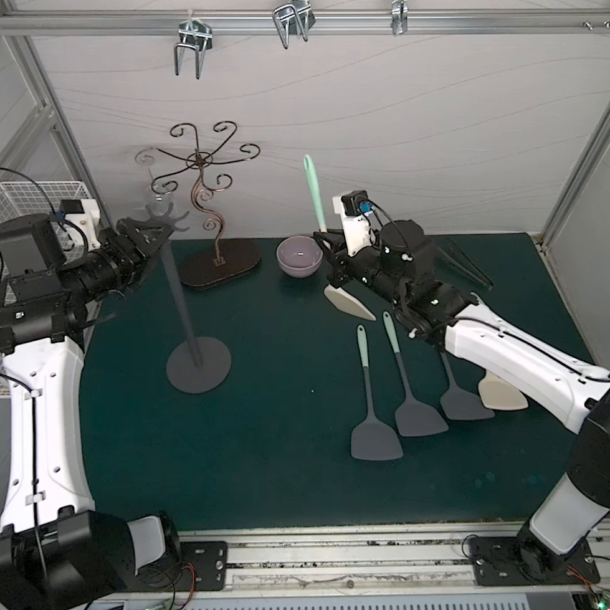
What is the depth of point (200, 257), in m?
1.163
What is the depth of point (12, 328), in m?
0.475
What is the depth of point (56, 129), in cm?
97.4
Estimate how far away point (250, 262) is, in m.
1.166
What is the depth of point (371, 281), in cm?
66.5
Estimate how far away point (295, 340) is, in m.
1.034
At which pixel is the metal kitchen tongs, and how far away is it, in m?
(489, 283), 1.143 m
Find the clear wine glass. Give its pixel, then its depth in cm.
(146, 156), 93.7 cm
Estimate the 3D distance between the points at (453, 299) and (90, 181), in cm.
91.5
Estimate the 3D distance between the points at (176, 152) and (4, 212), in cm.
34.2
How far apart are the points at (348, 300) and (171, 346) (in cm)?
44.4
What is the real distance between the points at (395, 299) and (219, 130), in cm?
59.4
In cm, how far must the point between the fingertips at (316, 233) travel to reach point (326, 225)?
2.7
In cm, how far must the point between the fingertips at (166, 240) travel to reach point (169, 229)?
3.9
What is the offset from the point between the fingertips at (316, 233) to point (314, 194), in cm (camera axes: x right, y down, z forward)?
-0.3, -5.8, -4.3
